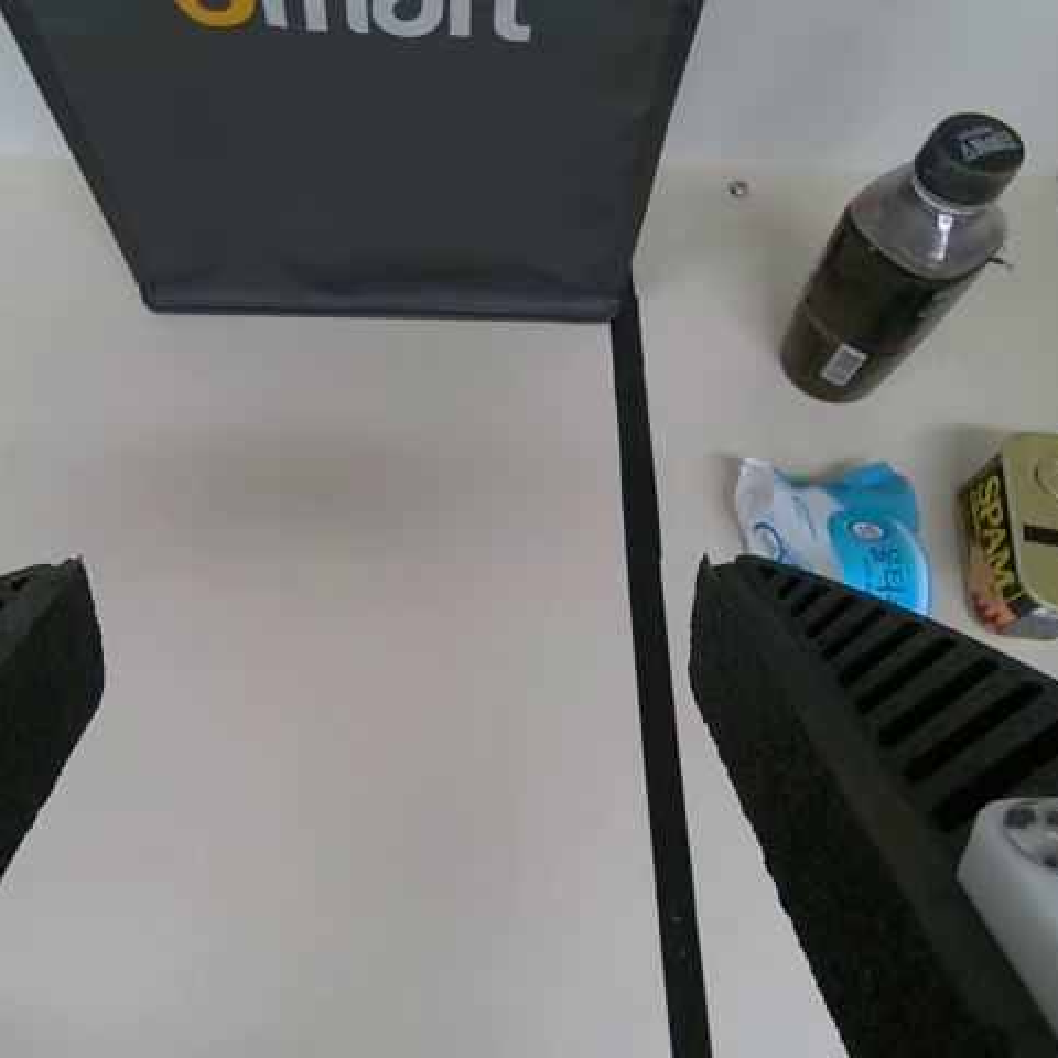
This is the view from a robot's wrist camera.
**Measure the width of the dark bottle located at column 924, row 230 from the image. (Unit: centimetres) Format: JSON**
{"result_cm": 7.0}

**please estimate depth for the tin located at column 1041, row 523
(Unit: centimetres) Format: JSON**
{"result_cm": 43.1}

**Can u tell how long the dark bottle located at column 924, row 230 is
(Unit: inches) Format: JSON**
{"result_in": 6.5}

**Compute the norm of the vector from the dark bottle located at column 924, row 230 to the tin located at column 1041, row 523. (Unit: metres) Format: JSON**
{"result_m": 0.159}

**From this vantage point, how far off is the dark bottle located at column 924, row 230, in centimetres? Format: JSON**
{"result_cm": 40.0}

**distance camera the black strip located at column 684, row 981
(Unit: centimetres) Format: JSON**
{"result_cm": 38.5}

